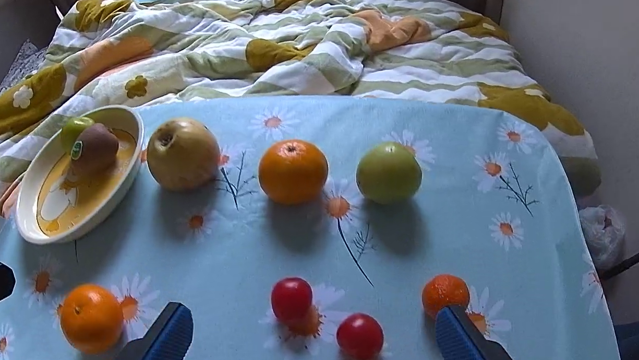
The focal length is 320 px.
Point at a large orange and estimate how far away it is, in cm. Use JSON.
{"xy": [294, 166], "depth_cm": 25.1}
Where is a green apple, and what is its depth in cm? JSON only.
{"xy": [389, 176], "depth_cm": 24.7}
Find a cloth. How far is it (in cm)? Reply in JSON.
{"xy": [253, 36], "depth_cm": 71.9}
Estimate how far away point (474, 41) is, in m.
0.754
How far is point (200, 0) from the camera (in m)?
0.966
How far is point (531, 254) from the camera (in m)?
0.246
